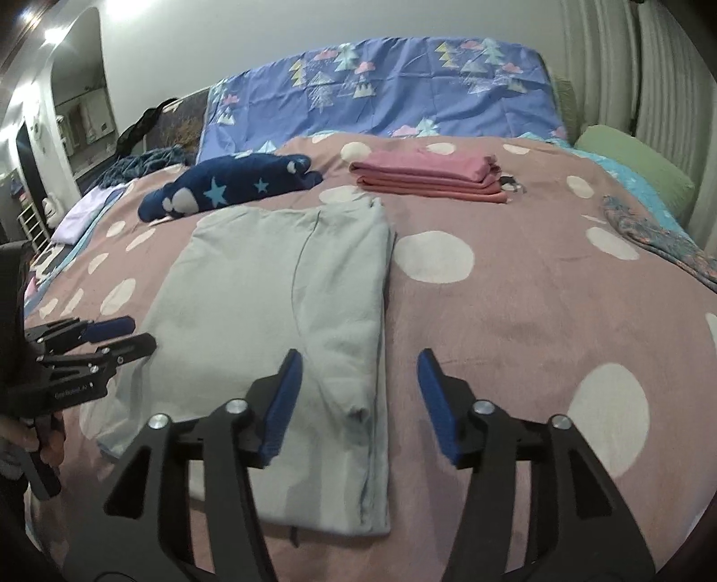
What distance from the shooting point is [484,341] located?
0.15 m

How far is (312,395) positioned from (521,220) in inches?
9.95

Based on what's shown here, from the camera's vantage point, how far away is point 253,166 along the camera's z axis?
40.8 cm

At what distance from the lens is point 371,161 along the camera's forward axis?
330 millimetres

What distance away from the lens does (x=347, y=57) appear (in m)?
0.79

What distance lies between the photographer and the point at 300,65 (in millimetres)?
828

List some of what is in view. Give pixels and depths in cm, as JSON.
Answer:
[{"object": "navy star-print garment", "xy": [233, 186], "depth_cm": 41.6}, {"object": "purple patterned bedding", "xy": [381, 98], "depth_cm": 83.3}]

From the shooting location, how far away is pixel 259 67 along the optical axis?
2.804ft

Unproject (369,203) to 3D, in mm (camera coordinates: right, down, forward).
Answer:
(11, -86, 284)

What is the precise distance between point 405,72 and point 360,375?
42.11 inches

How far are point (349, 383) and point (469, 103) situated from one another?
40.53 inches

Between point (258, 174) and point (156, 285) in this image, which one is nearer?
point (156, 285)

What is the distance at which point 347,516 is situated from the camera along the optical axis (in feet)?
0.32

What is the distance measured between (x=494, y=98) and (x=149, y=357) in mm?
1147

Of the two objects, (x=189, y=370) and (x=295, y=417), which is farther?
(x=189, y=370)

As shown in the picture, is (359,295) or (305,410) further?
(359,295)

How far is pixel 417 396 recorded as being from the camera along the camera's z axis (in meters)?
0.14

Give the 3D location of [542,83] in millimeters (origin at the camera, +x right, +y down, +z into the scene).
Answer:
(716, -789, 675)
